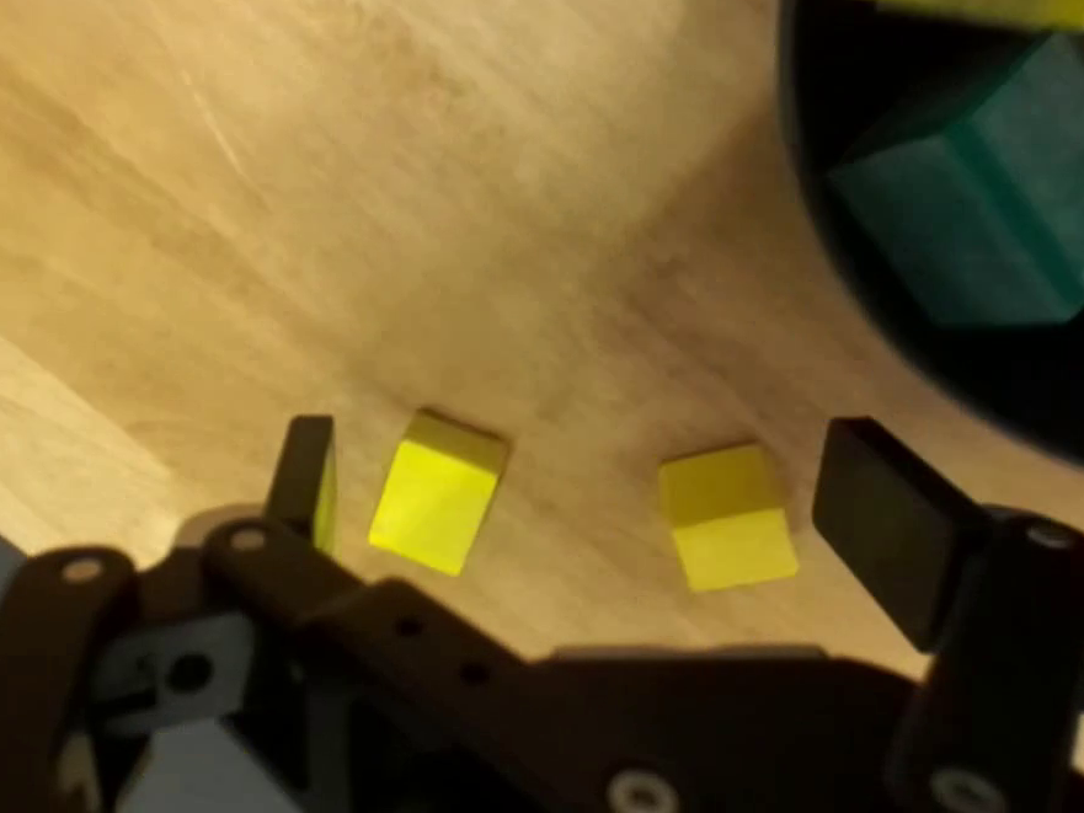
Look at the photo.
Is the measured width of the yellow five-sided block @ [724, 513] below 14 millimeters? No.
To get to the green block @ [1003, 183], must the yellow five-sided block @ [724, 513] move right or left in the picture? Right.
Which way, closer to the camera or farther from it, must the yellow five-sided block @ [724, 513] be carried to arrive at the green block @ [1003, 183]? Closer.
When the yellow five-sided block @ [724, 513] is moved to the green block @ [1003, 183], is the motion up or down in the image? Up.
